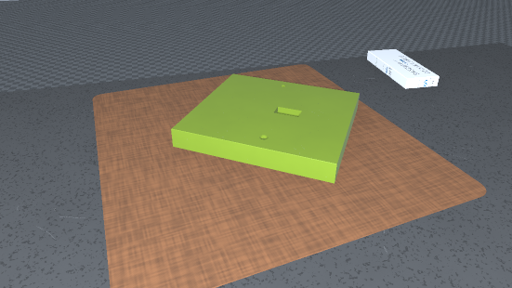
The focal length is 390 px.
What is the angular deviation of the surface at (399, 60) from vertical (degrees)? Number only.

90

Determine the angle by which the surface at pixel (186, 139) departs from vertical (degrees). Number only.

0

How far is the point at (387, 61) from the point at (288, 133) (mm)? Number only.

319

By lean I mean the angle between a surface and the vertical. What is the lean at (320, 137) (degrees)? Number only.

90

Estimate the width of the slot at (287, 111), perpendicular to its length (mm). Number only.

17

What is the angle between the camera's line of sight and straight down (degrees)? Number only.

57

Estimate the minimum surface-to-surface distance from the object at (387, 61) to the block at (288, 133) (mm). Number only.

117

